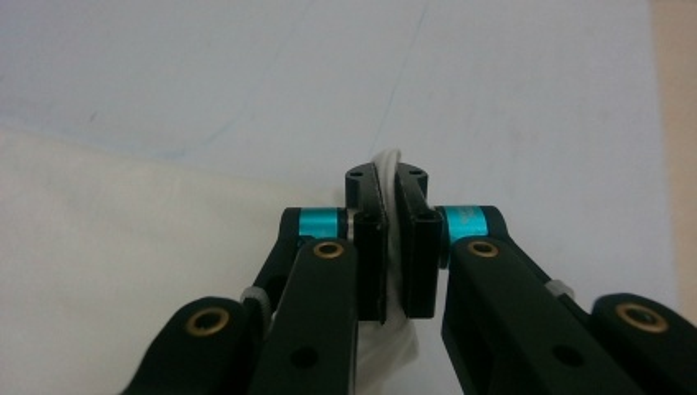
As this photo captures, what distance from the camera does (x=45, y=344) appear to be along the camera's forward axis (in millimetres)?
125

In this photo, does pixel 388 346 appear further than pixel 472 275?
Yes

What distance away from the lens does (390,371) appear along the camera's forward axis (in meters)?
0.100

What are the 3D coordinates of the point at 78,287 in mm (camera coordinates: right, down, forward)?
(-103, 35, 136)

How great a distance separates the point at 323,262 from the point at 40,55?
0.255 m

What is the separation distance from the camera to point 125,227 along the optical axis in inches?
5.87

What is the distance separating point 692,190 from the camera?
155mm

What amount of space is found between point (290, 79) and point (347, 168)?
0.223 feet

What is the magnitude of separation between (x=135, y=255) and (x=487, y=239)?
5.21 inches

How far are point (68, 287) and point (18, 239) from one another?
1.44 inches

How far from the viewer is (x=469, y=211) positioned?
0.089m

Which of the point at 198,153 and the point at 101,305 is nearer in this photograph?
the point at 101,305

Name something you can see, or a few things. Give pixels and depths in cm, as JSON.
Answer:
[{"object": "bunched hem", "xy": [395, 162], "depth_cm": 12.8}]

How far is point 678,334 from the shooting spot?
0.177 feet

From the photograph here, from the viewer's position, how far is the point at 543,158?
16.4 cm

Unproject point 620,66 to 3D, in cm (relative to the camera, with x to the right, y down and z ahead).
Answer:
(15.0, -7.2, 19.5)

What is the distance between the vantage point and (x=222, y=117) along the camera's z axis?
181mm

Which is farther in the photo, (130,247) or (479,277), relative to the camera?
(130,247)
